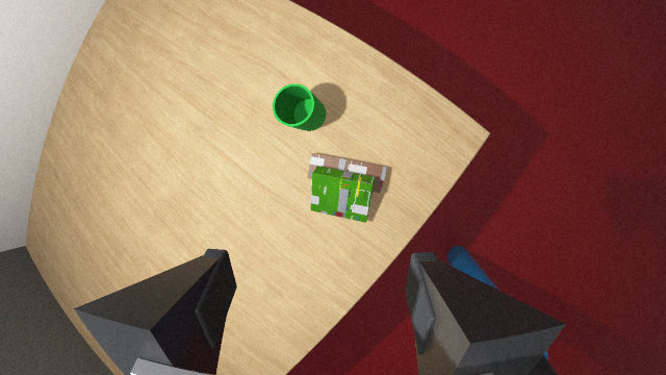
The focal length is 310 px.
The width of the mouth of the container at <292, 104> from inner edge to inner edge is 2.1 inches.
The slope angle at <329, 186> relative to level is 26 degrees.
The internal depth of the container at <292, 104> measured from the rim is 3.3 inches.
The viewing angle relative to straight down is 12 degrees.
